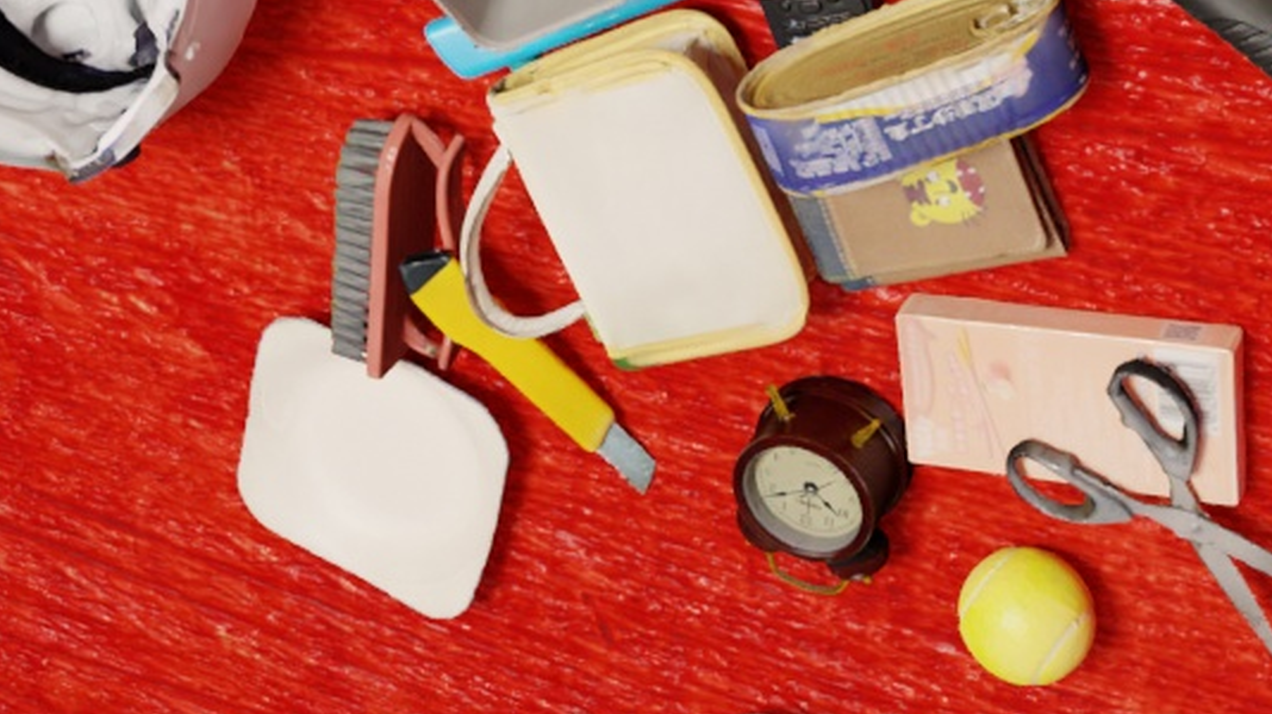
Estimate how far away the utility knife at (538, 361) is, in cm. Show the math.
Edges: (410, 257), (649, 486)
Physical size across the view ≈ 17.4 cm
Size in the image = √((649 − 410)² + (486 − 257)²) = 331 px
Focal length ≈ 2190 px
Depth = focal length × physical size ÷ size in the image = 2190 × 17.4 ÷ 331 = 115.1 cm
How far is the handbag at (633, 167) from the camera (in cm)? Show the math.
Edges: (646, 18), (646, 368)
Physical size across the view ≈ 17.1 cm
Size in the image = 368 − 18 = 350 px
Depth = focal length × physical size ÷ size in the image = 2190 × 17.1 ÷ 350 = 107.0 cm
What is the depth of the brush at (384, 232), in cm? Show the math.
Edges: (400, 116), (384, 374)
Physical size across the view ≈ 13.6 cm
Size in the image = √((400 − 384)² + (374 − 116)²) = 258 px
Depth = focal length × physical size ÷ size in the image = 2190 × 13.6 ÷ 258 = 115.4 cm
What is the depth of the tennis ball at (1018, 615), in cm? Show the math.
Edges: (1025, 546), (1025, 686)
Physical size across the view ≈ 6.8 cm
Size in the image = 686 − 546 = 140 px
Depth = focal length × physical size ÷ size in the image = 2190 × 6.8 ÷ 140 = 106.4 cm
